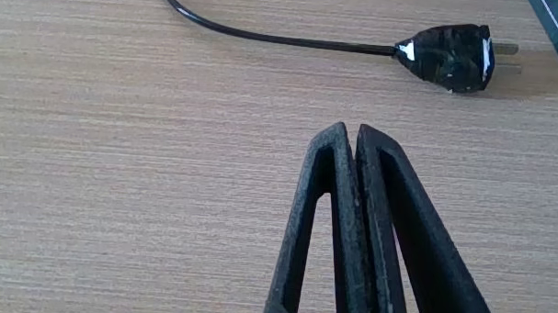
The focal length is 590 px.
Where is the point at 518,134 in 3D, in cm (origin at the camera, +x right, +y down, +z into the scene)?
(10.9, -1.0, 26.4)

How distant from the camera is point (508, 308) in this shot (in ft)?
0.732

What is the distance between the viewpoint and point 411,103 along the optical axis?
0.897ft

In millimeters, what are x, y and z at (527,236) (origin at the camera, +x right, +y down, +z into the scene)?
(102, 33, 239)

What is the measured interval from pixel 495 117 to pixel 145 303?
172 mm

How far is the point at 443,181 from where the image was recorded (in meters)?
0.252

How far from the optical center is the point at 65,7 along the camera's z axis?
1.000 ft

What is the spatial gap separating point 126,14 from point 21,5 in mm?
54

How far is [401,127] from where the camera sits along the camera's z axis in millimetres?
267

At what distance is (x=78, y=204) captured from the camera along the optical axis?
24.7cm

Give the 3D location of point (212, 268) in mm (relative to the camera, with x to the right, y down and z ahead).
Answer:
(-26, 44, 231)

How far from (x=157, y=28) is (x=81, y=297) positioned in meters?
0.137

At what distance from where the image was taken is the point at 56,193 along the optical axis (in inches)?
9.81

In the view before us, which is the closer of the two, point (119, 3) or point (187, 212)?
point (187, 212)

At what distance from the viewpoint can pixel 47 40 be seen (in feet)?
0.964

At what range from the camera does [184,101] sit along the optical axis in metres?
0.273

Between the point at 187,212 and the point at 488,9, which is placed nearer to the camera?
the point at 187,212

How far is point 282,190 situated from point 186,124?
54 mm

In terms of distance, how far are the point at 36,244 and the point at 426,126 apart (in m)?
0.172

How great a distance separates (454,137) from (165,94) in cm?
13.3
